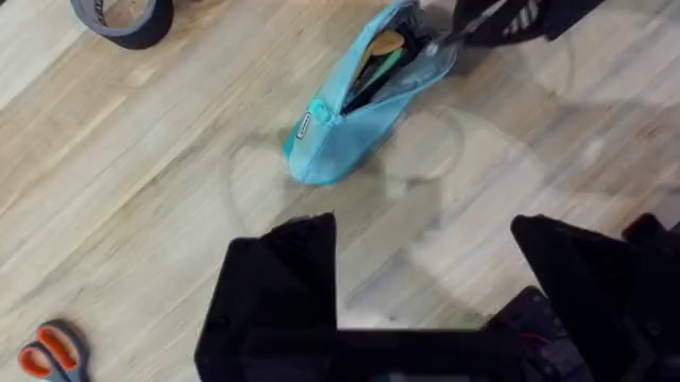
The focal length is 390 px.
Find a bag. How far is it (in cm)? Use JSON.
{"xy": [356, 117], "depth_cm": 38.9}
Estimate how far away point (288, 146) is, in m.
0.47
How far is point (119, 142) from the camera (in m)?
0.48
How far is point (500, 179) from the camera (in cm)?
49.5
